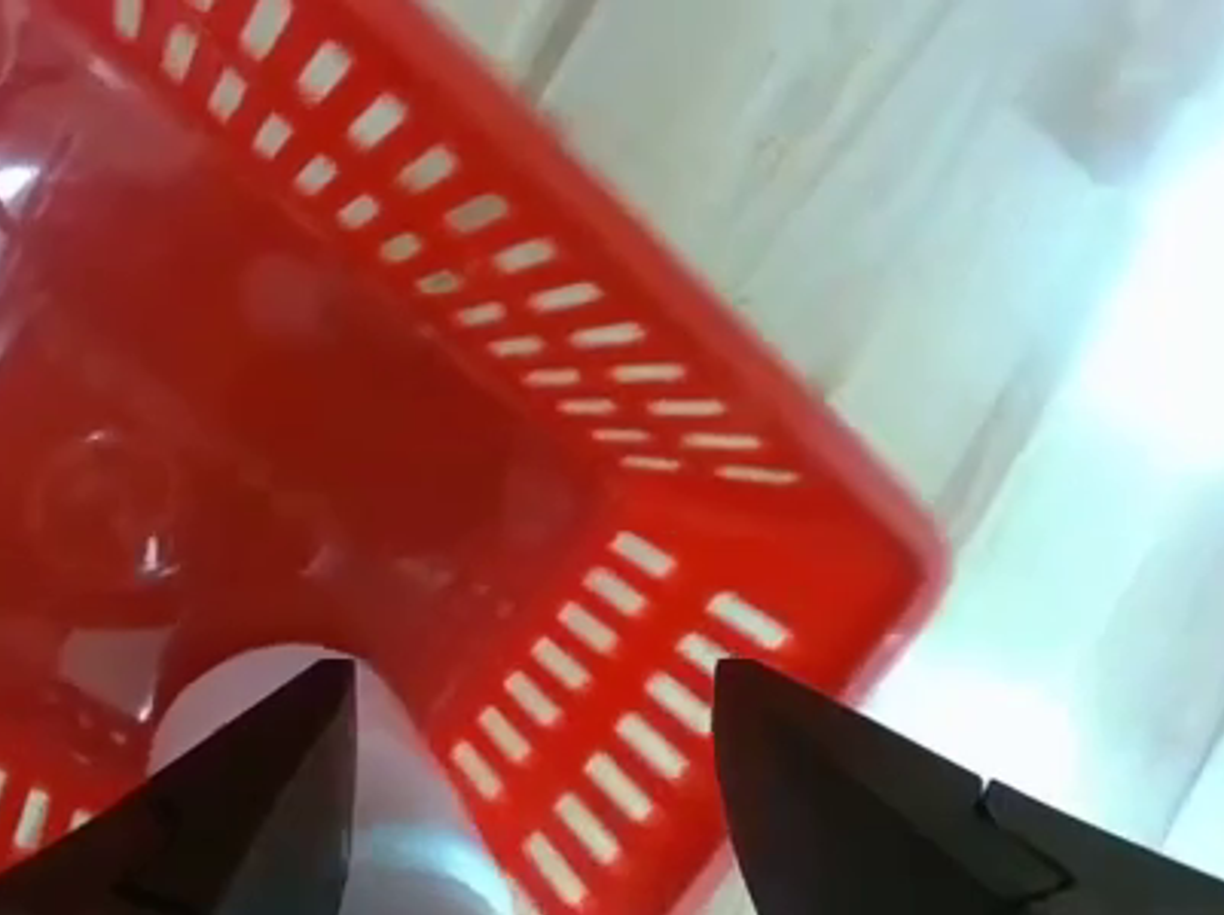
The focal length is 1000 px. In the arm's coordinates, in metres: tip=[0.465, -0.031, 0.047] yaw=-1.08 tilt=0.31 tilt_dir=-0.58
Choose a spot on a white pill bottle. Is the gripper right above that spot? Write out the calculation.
White pill bottle: pixel (361, 886)
Going straight down, the gripper lands at: (440, 597)
Offset right in the image ≈ -0.025 m
Offset up in the image ≈ -0.008 m
Image right, in the arm's axes = (cos(yaw), sin(yaw)) = (cos(-1.08), sin(-1.08)) = (0.471, -0.882)
Image up, in the arm's axes = (-sin(yaw), cos(yaw)) = (0.882, 0.471)
Move = offset right × image right + offset up × image up = -0.025 × (0.471, -0.882) + (-0.008) × (0.882, 0.471) = (-0.019, 0.018) m
Goal = tip + move = (0.465, -0.031) + (-0.019, 0.018) = (0.446, -0.013) m
Length of the move = √((-0.019)² + 0.018²) = 0.026 m
Lined up (within 0.02 m)? 0.026 ≥ 0.02, so no
